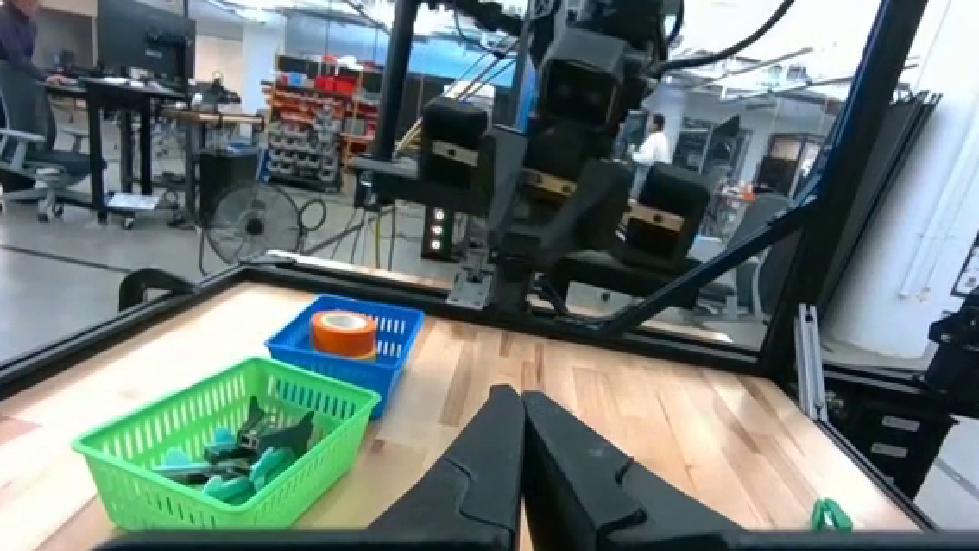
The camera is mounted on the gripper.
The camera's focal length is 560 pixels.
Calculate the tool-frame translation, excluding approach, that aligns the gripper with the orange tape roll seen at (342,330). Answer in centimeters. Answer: 13.0 cm left / 13.5 cm down
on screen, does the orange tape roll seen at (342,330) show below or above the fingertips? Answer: above
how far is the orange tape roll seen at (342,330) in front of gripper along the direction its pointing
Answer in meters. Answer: 0.389 m
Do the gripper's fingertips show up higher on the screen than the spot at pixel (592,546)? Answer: yes
